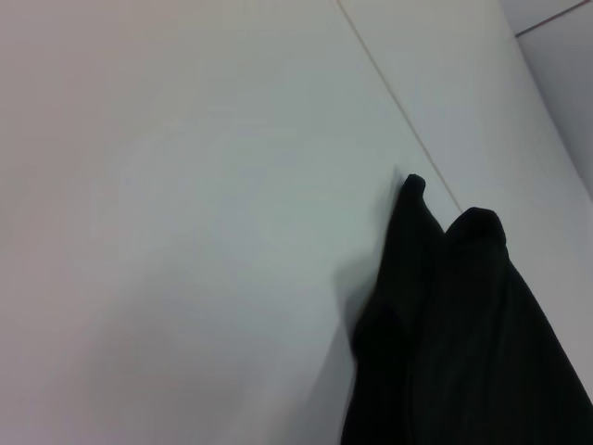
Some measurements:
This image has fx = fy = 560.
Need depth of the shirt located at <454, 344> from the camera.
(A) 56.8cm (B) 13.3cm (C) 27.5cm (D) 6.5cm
C
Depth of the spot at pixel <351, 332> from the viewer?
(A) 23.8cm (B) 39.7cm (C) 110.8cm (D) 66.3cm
A
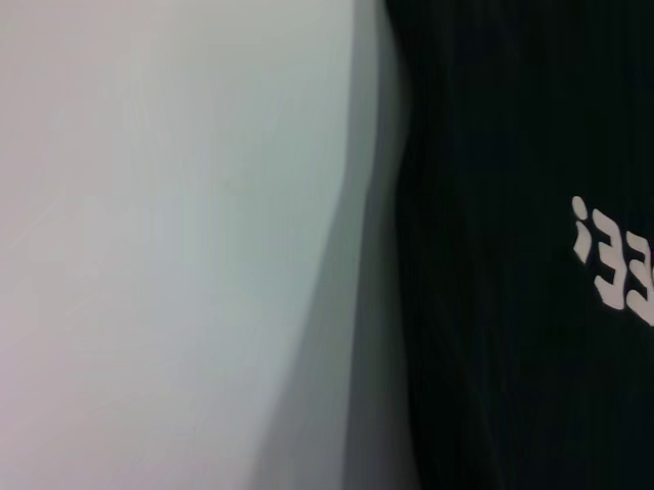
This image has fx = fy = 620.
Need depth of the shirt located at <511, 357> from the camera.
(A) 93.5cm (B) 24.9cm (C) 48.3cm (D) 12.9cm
B
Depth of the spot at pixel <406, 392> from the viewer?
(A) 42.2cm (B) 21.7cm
B
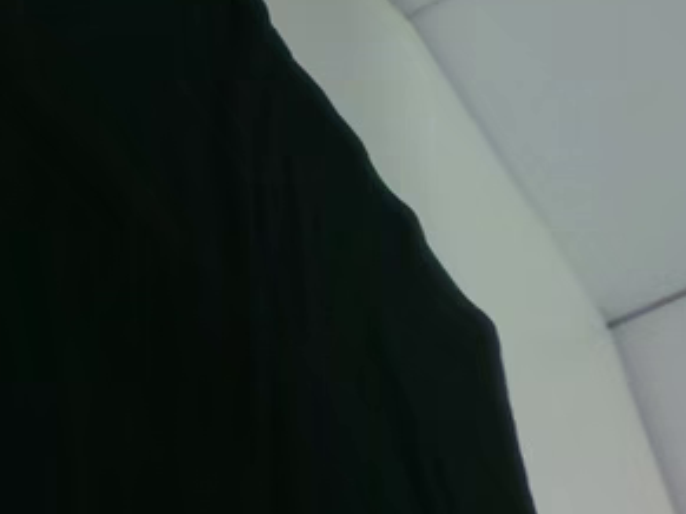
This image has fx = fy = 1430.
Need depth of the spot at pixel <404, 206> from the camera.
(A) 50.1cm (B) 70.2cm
B
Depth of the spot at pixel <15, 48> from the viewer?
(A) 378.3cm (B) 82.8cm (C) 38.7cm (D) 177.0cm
C
